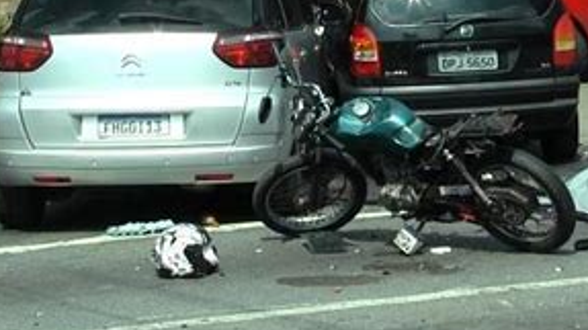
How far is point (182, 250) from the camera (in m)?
6.980
